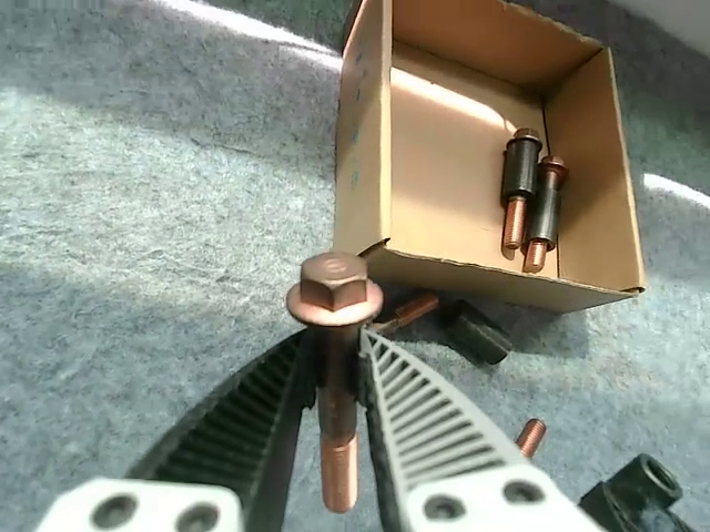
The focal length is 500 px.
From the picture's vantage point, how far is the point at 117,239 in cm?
20.3

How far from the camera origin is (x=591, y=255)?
0.28 meters

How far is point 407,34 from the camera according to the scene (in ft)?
0.95

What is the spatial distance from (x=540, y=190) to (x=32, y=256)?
0.26m

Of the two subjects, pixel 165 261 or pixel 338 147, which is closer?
pixel 165 261

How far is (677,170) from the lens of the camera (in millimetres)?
382

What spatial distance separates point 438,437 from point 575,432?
0.22 metres

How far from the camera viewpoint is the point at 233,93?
244 mm

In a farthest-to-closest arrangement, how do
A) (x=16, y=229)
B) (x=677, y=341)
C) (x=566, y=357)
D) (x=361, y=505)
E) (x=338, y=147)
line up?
(x=677, y=341)
(x=566, y=357)
(x=338, y=147)
(x=361, y=505)
(x=16, y=229)

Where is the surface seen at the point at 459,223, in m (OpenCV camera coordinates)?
(0.058, -0.024, 0.278)

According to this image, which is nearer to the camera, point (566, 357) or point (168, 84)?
point (168, 84)

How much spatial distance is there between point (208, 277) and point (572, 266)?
0.670 ft

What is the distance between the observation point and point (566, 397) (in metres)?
0.28

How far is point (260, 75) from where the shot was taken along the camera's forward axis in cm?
25.3

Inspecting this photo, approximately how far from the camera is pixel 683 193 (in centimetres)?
37.7

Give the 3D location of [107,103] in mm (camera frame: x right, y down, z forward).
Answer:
(-107, -70, 217)

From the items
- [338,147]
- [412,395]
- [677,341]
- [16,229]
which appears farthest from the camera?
[677,341]

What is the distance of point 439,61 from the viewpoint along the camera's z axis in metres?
0.30

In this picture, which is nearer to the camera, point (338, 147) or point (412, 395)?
point (412, 395)

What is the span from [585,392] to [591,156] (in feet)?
0.45

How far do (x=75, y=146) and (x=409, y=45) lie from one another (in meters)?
0.19

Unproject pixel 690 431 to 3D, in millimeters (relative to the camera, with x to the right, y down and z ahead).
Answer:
(208, 103, 311)

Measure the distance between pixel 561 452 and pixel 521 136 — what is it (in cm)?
17.7
